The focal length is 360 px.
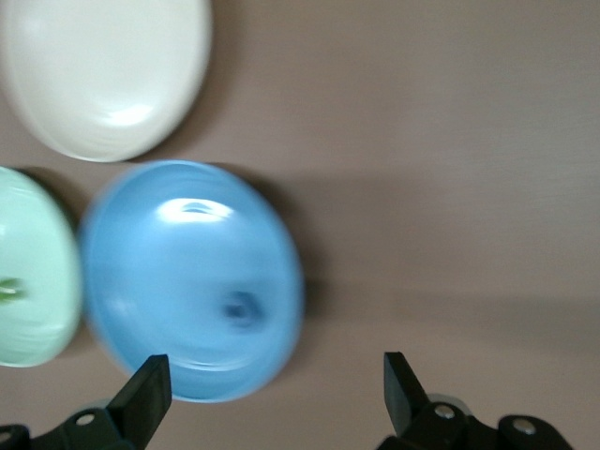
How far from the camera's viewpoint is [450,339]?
262 mm

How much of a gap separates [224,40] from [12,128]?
265 mm

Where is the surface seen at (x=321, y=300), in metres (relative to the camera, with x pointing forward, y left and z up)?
(0.289, -0.015, -0.059)

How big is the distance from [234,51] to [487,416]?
335mm

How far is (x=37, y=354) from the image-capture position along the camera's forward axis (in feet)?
1.250

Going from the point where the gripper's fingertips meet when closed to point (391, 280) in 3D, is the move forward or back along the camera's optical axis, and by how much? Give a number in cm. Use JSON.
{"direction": "forward", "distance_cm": 10.7}

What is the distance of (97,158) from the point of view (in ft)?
1.057

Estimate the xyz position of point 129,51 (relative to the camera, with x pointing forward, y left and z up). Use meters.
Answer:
(0.315, 0.151, 0.154)

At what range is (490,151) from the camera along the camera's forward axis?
23.9cm

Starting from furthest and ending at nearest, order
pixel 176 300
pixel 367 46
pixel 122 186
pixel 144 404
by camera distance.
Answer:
pixel 176 300 > pixel 122 186 > pixel 367 46 > pixel 144 404

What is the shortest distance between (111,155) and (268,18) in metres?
0.179

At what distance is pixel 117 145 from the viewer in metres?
0.324

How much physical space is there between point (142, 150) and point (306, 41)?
166 millimetres

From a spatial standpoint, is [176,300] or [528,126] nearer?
[528,126]

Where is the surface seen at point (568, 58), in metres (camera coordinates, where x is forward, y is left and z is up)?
(0.220, -0.163, 0.103)

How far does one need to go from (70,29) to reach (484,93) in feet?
1.176

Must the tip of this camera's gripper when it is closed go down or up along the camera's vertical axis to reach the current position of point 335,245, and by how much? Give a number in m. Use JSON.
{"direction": "up", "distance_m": 0.045}

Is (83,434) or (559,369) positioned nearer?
(83,434)

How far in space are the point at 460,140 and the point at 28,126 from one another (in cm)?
41.3

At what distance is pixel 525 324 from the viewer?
0.245 m

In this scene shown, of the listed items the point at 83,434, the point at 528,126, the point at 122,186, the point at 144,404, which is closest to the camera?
the point at 83,434

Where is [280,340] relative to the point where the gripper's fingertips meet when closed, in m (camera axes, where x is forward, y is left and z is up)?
(0.130, 0.007, -0.033)

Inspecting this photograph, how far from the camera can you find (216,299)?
1.025ft

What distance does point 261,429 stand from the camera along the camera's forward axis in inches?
12.77

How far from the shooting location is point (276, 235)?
28.5cm

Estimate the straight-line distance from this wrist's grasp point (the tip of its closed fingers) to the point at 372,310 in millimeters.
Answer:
131

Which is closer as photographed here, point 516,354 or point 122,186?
point 516,354
